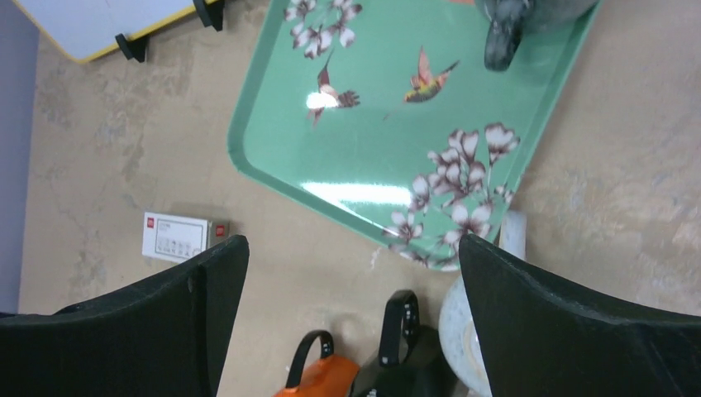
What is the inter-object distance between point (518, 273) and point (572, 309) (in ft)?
0.086

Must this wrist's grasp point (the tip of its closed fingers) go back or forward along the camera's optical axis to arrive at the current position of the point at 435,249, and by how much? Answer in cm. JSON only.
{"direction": "forward", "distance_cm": 17.2}

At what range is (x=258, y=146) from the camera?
1.341 ft

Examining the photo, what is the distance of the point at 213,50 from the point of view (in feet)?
1.466

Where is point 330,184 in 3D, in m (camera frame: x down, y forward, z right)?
(-0.020, 0.368, -0.028)

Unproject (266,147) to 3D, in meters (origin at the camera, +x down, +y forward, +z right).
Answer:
(-0.064, 0.404, -0.102)

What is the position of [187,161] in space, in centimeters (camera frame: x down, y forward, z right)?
(-5.5, 46.1, -21.9)

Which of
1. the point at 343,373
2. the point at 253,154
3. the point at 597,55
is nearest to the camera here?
the point at 597,55

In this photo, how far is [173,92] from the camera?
0.475m

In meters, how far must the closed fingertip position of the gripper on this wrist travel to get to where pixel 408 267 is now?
0.198

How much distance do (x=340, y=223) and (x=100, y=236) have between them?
16.49 inches

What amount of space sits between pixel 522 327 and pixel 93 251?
63.3 cm

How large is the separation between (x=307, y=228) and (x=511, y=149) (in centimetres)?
21.3

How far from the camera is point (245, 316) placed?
0.415 meters

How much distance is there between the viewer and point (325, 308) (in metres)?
0.371

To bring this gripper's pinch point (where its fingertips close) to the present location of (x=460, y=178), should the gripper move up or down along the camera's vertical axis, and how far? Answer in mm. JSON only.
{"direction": "up", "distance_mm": 38}

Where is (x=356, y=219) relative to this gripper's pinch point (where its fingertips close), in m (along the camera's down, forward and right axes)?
(0.000, 0.203, 0.001)

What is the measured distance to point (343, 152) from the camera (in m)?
0.363

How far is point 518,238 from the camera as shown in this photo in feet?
0.784

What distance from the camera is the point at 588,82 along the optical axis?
278mm

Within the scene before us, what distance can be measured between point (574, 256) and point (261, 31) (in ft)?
1.239

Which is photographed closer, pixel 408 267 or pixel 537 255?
pixel 537 255

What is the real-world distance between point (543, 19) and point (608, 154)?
0.113 meters

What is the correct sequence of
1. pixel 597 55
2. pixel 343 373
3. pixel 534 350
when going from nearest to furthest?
pixel 534 350, pixel 597 55, pixel 343 373

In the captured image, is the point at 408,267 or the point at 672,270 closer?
the point at 672,270

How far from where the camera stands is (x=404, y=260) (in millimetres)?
338

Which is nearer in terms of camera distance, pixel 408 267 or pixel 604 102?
pixel 604 102
